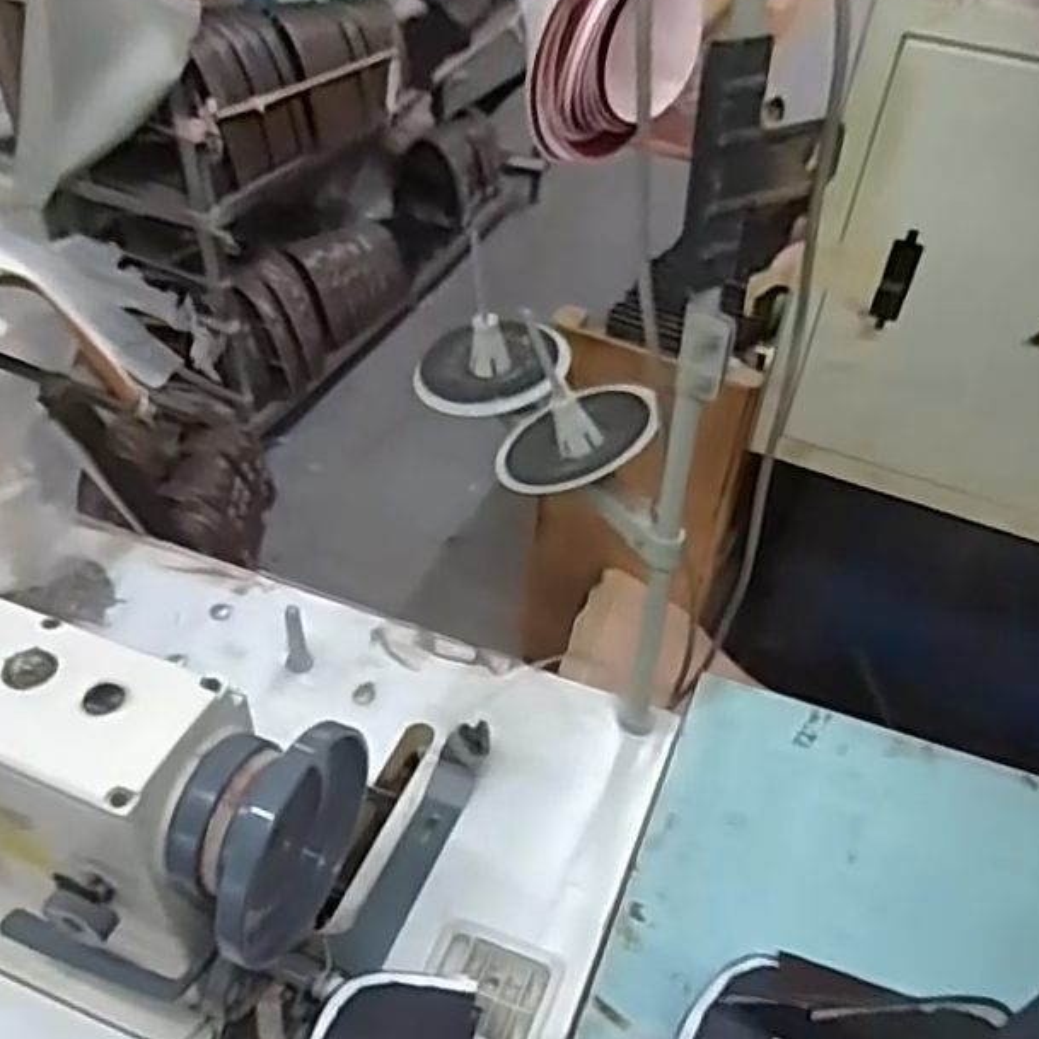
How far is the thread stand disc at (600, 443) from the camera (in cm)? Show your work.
Edges: (494, 471), (658, 411)
Physical span ≈ 12.7 cm
Span in pixels = √((658 − 494)² + (471 − 411)²) = 175 px
Focal length ≈ 1000 px
Depth = focal length × physical span / span in pixels = 1000 × 12.7 / 175 = 72.6 cm
